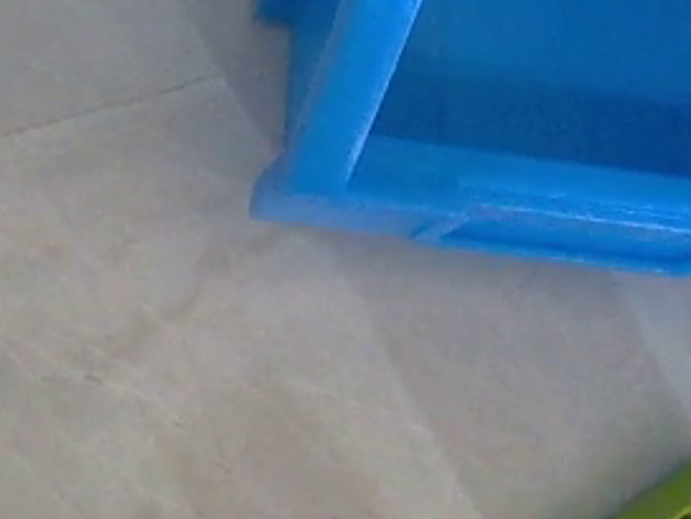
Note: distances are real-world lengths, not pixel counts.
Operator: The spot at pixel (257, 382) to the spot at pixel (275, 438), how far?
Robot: 1.5 cm
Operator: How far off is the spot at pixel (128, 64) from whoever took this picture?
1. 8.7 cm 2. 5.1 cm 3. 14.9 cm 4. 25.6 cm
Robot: 4.
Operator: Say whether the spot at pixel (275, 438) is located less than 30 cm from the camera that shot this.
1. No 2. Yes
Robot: 2.
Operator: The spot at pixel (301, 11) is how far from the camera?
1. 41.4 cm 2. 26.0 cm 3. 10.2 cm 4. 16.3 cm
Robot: 2.
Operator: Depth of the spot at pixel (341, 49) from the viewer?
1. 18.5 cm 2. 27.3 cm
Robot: 1.
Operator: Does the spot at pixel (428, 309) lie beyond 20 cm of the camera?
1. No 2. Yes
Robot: 2.
